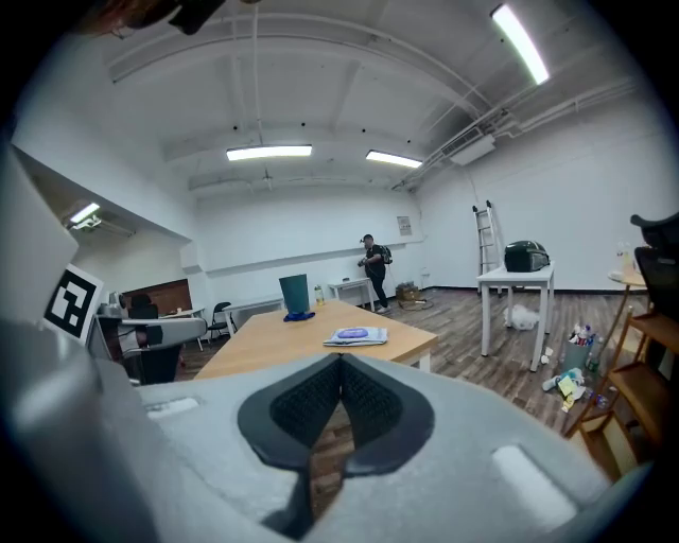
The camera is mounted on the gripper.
The distance between the lens and point [447, 317] is 2.17 metres.
In camera coordinates, point [277, 184] has a depth of 3.04 metres.
The distance from the camera to point [300, 172] comes out to 3.10 metres.
By my estimate, point [318, 172] is 3.19 metres from the camera.
The range from the camera to point [230, 172] is 2.47 metres.
The distance between the lens and point [467, 239] is 3.07 metres.
